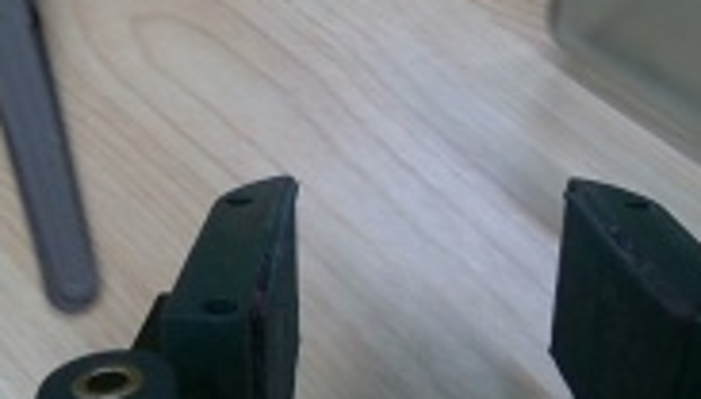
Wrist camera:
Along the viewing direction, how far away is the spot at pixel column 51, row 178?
5 in
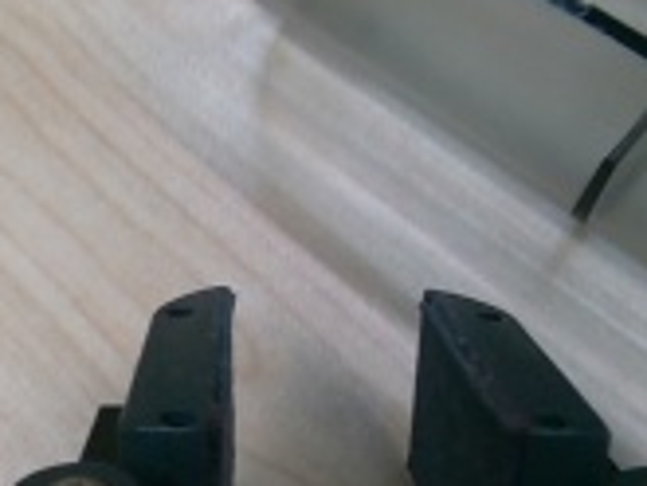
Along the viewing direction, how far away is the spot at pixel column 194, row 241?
5 in
